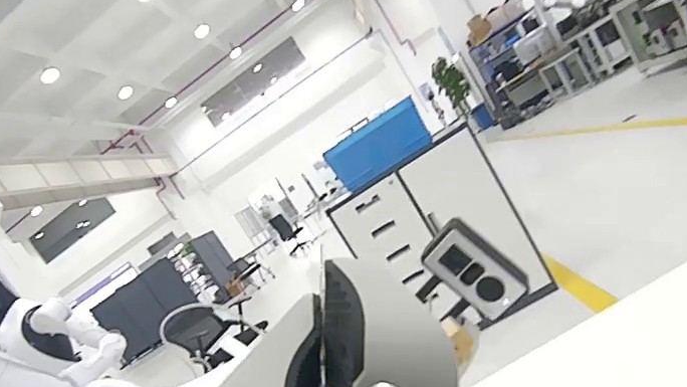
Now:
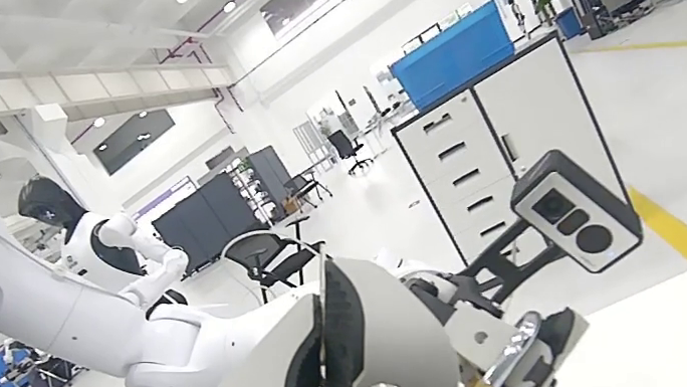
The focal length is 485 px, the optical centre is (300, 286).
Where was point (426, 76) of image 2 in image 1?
[355, 162]
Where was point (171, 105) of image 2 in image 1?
[111, 193]
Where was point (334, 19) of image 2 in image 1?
[272, 114]
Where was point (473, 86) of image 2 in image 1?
[398, 171]
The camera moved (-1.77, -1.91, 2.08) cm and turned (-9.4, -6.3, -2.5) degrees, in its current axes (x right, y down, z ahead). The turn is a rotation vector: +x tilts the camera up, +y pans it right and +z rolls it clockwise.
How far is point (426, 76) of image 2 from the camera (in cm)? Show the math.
In image 1: (355, 162)
Lens distortion: small
With the camera's turn undone = (355, 162) rotated by (9.4, 6.3, 2.5) degrees = (423, 73)
Disparity in x = 423 - 426 = -3 px, too small to triangulate
Depth ≈ 211.5 cm
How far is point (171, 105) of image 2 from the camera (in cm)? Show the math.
In image 1: (111, 193)
Lens distortion: small
With the camera's turn undone = (111, 193) rotated by (9.4, 6.3, 2.5) degrees = (169, 105)
Disparity in x = 169 - 171 = -2 px, too small to triangulate
Depth ≈ 614.0 cm
